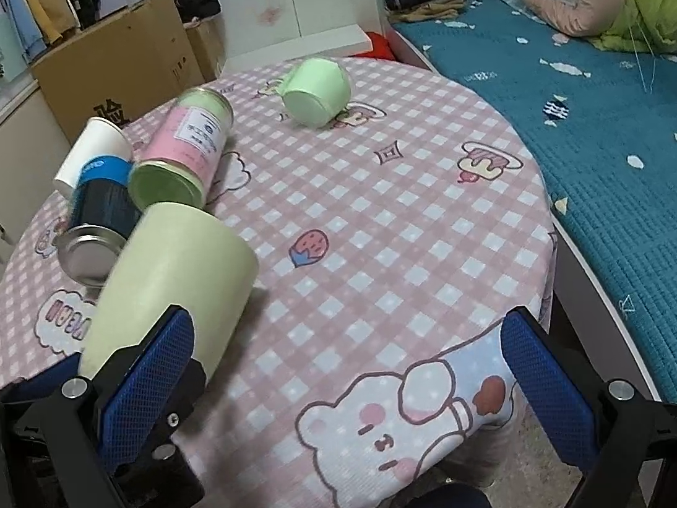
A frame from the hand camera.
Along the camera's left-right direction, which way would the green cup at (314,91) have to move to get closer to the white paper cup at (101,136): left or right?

Left.

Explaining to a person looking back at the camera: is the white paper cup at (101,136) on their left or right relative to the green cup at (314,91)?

Right.

